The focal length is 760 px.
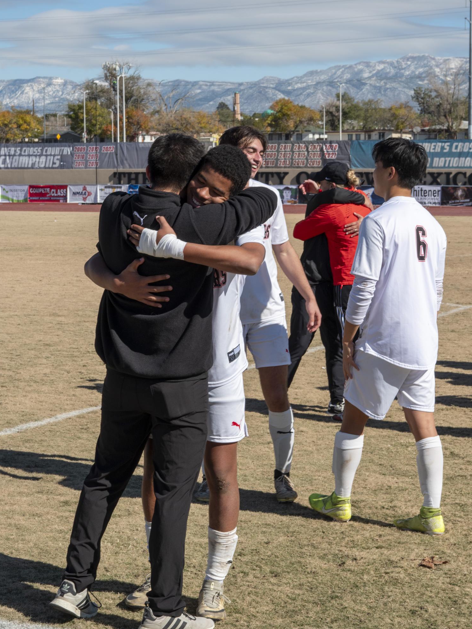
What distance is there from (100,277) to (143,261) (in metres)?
0.26

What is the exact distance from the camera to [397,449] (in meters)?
5.66

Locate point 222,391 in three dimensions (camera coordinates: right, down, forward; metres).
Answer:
(-0.06, 0.33, 3.31)

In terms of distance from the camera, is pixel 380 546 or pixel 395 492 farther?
pixel 395 492

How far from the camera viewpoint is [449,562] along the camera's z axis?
3.85 m

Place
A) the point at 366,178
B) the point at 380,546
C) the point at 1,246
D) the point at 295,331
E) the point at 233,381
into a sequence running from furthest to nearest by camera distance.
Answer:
the point at 366,178, the point at 1,246, the point at 295,331, the point at 380,546, the point at 233,381

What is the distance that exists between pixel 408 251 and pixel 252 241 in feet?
3.69

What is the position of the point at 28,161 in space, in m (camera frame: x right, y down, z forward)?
(-15.44, -11.36, 56.69)

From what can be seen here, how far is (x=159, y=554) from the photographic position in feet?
9.71

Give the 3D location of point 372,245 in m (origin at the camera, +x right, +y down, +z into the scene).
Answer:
(0.68, -0.35, 3.84)

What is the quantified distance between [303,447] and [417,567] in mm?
2043

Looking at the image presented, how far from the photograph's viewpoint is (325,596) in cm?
349

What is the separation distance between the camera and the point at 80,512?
3.15 m

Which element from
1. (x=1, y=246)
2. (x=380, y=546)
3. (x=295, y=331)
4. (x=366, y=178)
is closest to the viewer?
(x=380, y=546)

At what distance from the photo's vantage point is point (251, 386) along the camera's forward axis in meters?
7.60

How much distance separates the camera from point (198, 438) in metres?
3.05

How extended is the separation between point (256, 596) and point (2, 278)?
12417mm

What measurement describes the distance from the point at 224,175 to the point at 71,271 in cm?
1346

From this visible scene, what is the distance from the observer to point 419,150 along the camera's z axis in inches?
157

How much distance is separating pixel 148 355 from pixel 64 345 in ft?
21.3

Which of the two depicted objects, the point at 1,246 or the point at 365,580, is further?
the point at 1,246

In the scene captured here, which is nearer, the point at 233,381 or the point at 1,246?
the point at 233,381

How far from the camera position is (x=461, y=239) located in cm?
2335
